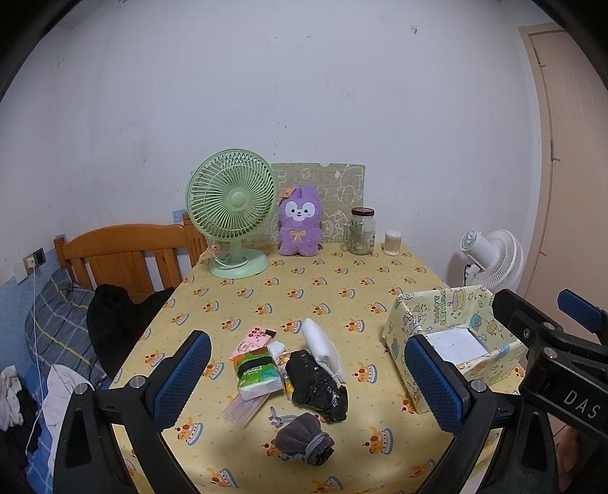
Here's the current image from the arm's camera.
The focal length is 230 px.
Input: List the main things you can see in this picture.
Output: There is a table with a patterned cover, two fans, a plush toy, a glass jar, a patterned basket and a pile of small items.
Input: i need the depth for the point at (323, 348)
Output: roughly 0.263m
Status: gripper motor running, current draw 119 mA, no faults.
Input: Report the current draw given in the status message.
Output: 119 mA
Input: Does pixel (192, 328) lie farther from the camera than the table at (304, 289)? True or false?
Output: false
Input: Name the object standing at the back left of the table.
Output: A green fan
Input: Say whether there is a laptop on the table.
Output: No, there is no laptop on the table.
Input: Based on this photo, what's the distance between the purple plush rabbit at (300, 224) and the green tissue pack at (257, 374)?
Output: roughly 0.514m
